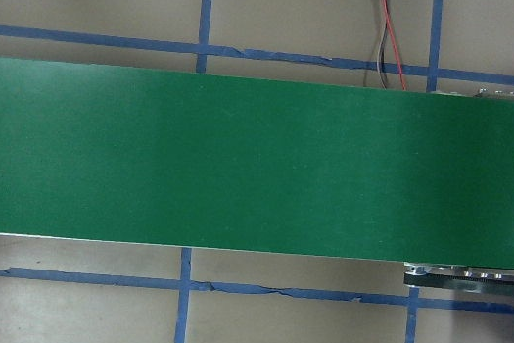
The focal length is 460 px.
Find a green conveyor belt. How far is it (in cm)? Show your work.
Location: (90, 152)
Edge pixels: (241, 249), (255, 79)
Apparent size = sqrt((255 - 241)^2 + (249 - 79)^2) = 171 px
True size ≈ 14.7 cm
Distance = focal length * true size / apparent size = 460 * 14.7 / 171 = 39.5 cm
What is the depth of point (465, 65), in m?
0.470
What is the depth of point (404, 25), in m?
0.465
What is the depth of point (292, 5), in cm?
45.9
